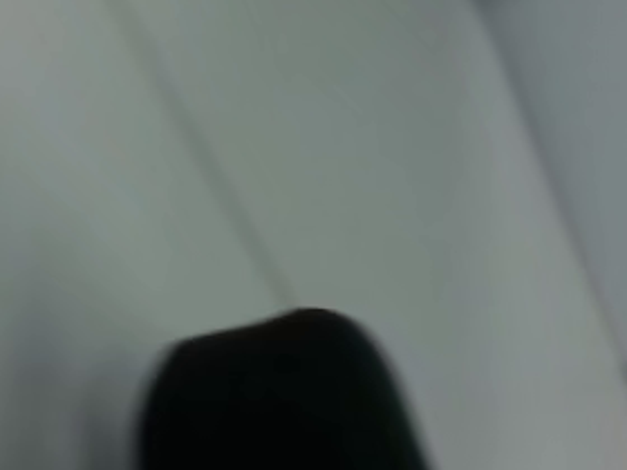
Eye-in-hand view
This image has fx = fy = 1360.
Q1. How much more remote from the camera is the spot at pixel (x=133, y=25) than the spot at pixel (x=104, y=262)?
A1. 0.058 metres

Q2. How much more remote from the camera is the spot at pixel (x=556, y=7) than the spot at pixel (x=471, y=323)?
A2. 0.347 metres

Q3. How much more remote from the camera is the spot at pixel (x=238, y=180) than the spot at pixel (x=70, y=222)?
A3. 0.110 metres

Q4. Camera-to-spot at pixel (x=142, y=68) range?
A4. 0.330 metres

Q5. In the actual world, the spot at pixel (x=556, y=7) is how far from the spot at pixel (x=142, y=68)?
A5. 0.689 metres

